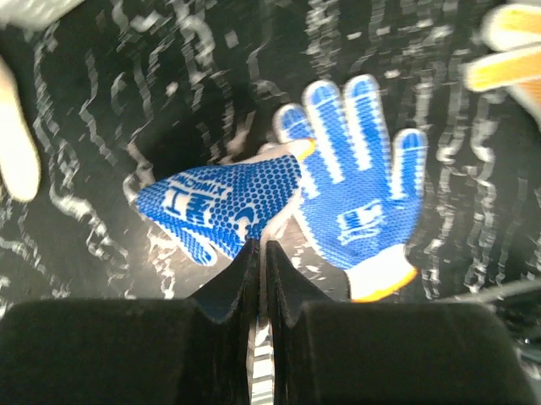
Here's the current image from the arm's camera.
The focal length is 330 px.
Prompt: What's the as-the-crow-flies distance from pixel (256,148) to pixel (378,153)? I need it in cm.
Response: approximately 11.5 centimetres

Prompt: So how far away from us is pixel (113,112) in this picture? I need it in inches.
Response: approximately 9.9 inches

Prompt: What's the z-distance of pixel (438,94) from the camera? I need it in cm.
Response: approximately 30.7 centimetres

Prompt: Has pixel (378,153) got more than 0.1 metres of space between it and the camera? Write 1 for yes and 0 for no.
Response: 1

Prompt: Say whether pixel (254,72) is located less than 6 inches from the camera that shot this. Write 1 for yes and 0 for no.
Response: 0

